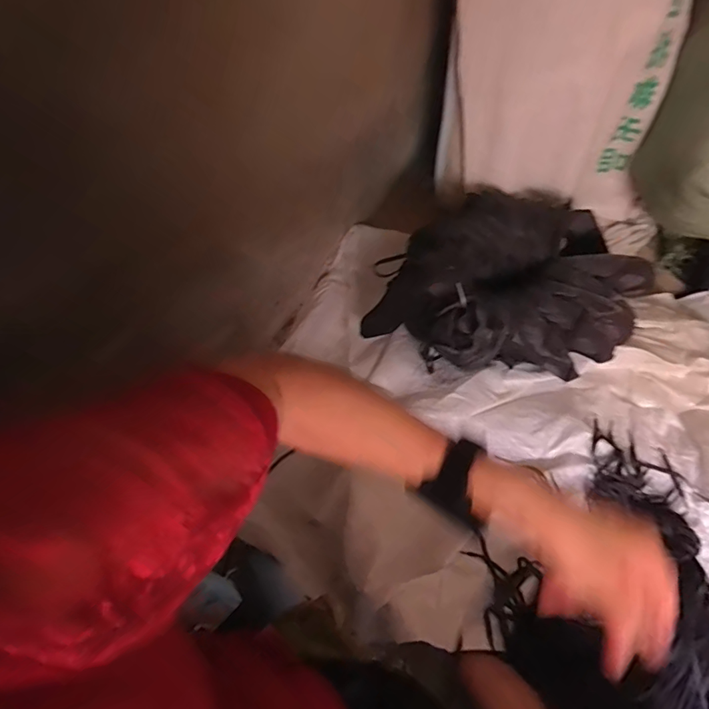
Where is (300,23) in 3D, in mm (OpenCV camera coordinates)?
(-62, -379, 512)

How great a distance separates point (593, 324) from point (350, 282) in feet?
1.66

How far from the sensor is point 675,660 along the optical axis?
25.54 inches

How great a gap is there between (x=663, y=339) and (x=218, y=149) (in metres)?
1.03

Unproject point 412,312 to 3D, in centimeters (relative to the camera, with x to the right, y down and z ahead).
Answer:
(11.7, -8.5, 90.9)

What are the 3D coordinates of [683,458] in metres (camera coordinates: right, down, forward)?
(0.678, 0.216, 0.924)

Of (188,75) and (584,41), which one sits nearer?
(188,75)

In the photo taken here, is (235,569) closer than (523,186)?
Yes

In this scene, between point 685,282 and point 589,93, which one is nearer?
point 589,93

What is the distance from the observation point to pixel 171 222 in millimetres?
435

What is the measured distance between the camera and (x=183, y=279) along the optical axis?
55.9 centimetres

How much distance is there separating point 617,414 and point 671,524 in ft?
0.79

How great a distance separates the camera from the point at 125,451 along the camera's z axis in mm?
211

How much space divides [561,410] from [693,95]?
0.68m

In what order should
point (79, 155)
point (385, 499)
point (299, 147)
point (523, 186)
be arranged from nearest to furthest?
point (79, 155) → point (299, 147) → point (385, 499) → point (523, 186)

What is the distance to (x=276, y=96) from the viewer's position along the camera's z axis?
521 mm

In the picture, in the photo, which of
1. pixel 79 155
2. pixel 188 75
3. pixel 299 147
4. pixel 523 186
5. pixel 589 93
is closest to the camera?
pixel 79 155

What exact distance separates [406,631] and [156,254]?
1.937ft

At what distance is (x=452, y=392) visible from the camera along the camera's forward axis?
92.4 cm

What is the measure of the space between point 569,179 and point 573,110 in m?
0.20

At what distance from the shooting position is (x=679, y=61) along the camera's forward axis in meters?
0.92

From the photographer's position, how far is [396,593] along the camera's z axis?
0.67 metres

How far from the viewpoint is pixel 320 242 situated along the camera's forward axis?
96.8 centimetres
